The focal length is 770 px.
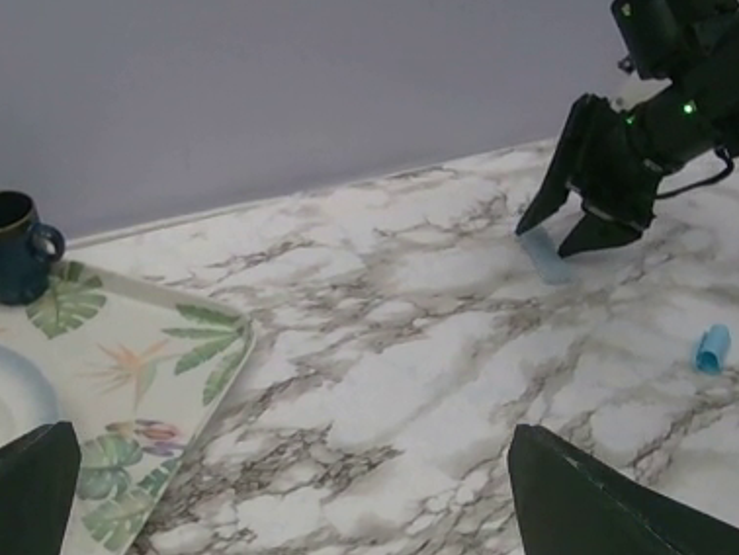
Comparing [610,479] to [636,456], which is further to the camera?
[636,456]

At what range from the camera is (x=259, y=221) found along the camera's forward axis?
0.752 metres

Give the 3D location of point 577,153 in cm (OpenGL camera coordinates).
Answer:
(16.9, 10.0, -64.7)

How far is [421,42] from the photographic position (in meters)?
0.763

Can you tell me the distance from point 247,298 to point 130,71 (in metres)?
0.217

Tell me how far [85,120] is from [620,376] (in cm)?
49.9

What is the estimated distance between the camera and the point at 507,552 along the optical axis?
1.605 feet

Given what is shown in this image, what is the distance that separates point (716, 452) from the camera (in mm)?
560

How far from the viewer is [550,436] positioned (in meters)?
0.134

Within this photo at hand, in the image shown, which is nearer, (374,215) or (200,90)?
(200,90)

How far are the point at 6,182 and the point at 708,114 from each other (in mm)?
564

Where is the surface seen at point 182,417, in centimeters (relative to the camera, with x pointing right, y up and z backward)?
(-13.9, -10.4, -55.6)

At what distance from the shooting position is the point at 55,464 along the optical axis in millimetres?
134

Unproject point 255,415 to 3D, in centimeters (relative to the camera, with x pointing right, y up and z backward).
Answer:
(-8.7, -10.4, -56.8)

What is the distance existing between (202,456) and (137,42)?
0.351 m

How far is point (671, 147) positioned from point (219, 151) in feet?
1.305

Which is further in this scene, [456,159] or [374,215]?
[456,159]

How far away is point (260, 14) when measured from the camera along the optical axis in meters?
0.679

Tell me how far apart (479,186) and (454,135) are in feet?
0.235

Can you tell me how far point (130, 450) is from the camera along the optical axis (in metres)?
0.529

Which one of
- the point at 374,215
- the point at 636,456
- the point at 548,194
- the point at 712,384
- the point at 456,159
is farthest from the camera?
the point at 456,159

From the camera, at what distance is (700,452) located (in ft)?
1.835

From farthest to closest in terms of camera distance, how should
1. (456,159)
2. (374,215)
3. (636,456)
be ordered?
(456,159) > (374,215) > (636,456)
